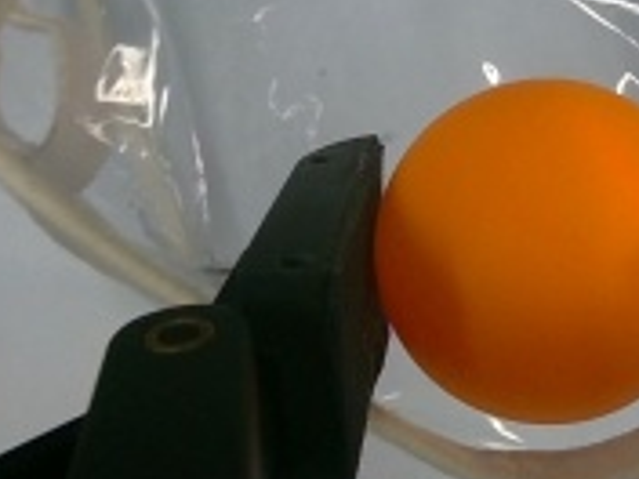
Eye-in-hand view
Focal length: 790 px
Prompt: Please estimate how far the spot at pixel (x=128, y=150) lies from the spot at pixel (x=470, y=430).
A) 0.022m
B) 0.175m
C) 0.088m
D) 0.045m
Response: B)

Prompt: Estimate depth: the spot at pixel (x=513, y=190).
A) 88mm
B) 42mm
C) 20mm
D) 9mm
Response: A)

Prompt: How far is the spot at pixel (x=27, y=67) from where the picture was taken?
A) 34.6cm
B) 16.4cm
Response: A)

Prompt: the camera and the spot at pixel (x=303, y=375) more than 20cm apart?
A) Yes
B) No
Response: B)

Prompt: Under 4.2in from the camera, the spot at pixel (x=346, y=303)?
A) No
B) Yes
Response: B)

